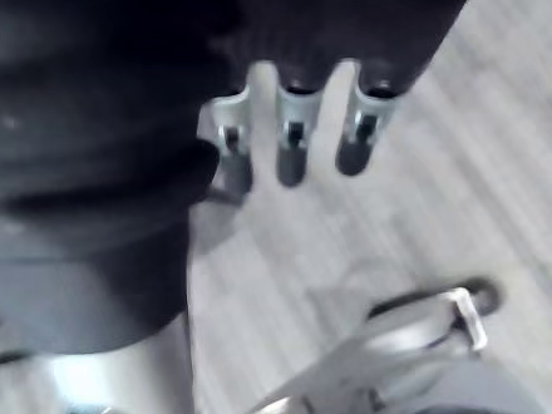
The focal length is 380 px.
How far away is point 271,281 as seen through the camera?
2.234 ft

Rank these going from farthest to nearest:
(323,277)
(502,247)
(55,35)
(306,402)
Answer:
(323,277)
(502,247)
(306,402)
(55,35)

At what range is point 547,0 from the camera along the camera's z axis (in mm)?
555

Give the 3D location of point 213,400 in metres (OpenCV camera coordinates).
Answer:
(-0.119, 0.375, 0.700)

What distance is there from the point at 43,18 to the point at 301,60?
4.6 cm

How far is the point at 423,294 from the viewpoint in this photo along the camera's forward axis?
0.565 metres

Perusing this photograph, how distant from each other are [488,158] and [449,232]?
119mm

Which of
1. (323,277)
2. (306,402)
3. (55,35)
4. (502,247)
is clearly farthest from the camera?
(323,277)

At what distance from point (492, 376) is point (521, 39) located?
0.567 metres

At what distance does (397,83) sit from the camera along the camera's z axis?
9.3 centimetres

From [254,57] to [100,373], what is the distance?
6.2 cm

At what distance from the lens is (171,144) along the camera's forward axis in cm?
5.5

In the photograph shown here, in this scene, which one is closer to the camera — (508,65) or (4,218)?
(4,218)

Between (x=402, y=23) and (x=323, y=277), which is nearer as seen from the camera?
(x=402, y=23)

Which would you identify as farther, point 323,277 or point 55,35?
point 323,277

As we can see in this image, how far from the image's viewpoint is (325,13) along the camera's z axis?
64mm

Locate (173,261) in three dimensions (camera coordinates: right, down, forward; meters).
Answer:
(-0.018, 0.010, 0.066)

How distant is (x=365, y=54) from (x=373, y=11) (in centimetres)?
1.0

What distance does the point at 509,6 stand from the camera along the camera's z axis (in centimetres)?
57.5

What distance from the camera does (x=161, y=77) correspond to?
48 mm

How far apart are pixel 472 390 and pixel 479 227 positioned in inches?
17.69

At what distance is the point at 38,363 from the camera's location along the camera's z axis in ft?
3.022

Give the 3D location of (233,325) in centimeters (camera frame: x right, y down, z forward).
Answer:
(-7.9, 22.6, 70.3)
